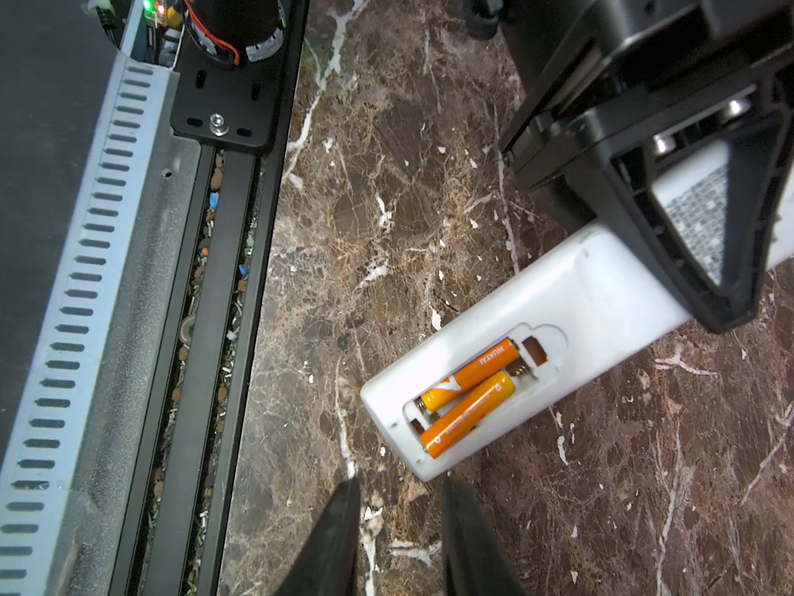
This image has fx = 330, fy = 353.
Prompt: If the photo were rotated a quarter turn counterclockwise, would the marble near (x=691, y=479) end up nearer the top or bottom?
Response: top

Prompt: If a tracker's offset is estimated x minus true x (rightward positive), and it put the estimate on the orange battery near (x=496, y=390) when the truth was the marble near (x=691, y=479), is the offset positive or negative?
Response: negative

